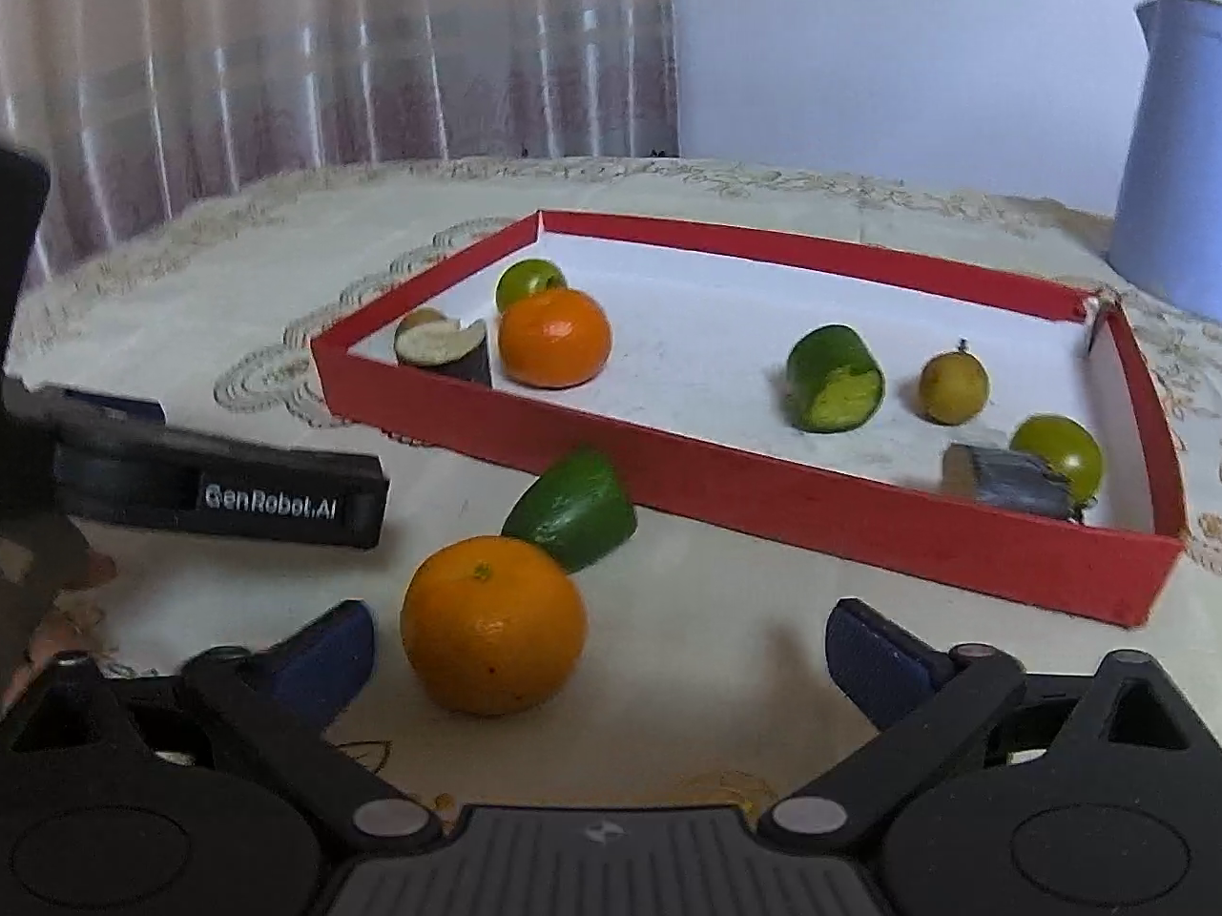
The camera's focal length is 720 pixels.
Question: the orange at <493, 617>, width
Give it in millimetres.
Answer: 43 millimetres

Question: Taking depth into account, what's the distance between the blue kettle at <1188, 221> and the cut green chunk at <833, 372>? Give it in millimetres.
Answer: 359 millimetres

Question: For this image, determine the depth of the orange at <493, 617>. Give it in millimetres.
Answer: 149 millimetres

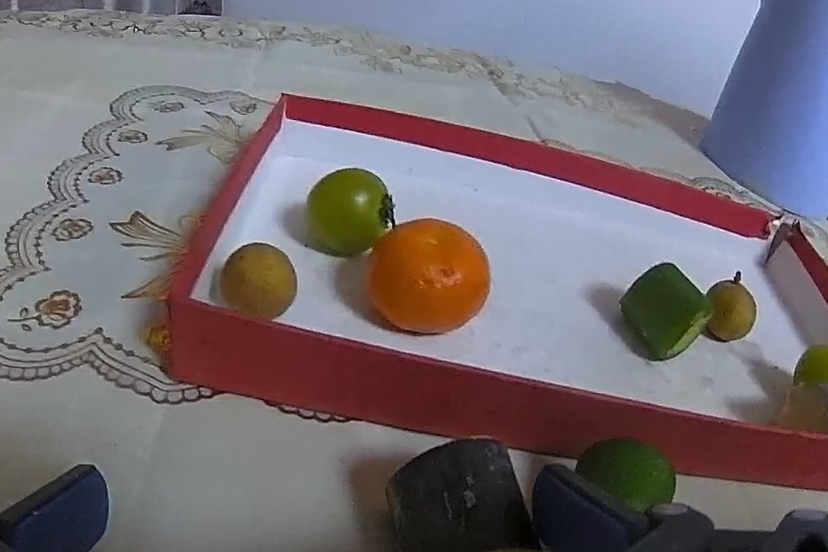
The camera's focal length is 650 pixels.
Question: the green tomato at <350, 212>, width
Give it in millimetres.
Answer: 35 millimetres

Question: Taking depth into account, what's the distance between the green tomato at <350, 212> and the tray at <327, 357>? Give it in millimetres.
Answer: 88 millimetres

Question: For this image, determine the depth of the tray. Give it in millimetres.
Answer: 184 millimetres

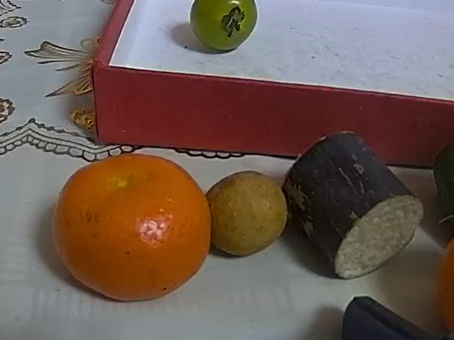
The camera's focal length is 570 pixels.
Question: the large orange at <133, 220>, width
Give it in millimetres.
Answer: 43 millimetres

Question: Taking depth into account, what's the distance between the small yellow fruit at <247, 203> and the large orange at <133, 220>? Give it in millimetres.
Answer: 39 millimetres

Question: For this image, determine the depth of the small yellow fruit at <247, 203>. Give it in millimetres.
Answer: 167 millimetres

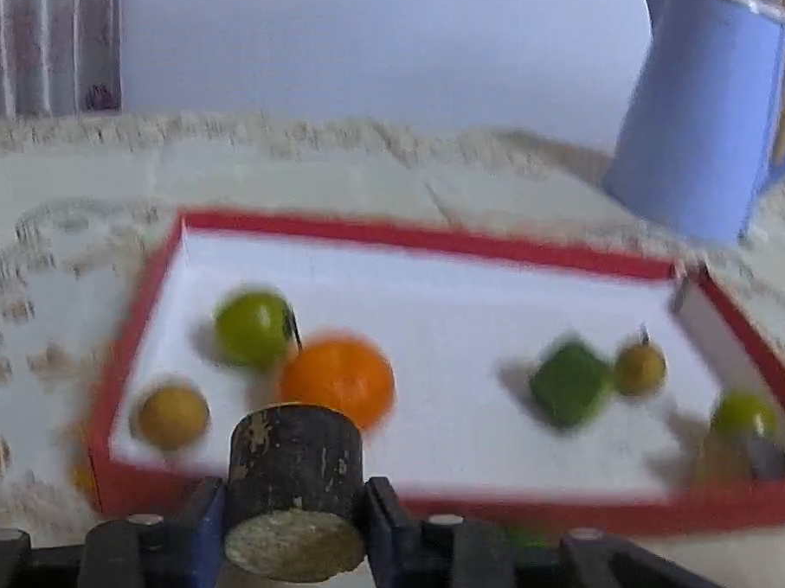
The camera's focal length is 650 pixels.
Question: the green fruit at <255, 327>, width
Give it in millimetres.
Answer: 33 millimetres

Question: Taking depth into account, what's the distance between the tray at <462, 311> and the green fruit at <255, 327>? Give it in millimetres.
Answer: 129 millimetres

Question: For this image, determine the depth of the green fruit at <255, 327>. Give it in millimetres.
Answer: 264 millimetres

